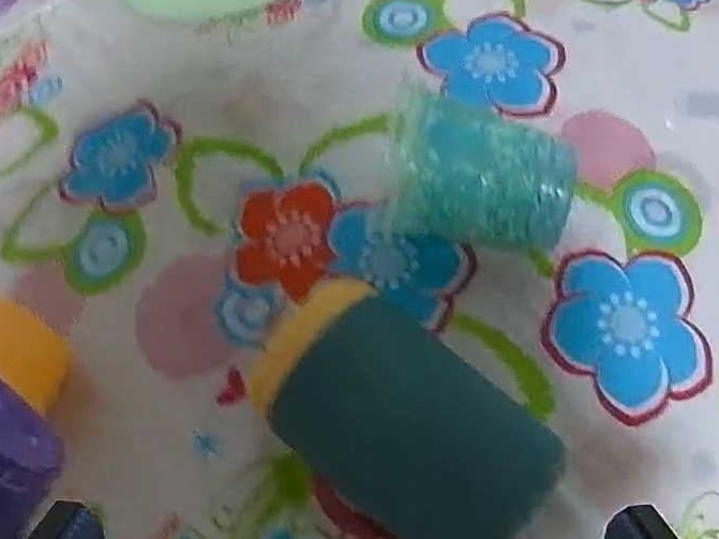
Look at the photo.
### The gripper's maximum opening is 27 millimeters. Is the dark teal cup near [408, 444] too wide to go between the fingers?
yes

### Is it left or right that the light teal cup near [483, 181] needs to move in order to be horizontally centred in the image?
left

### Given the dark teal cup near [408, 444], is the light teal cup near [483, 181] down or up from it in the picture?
up

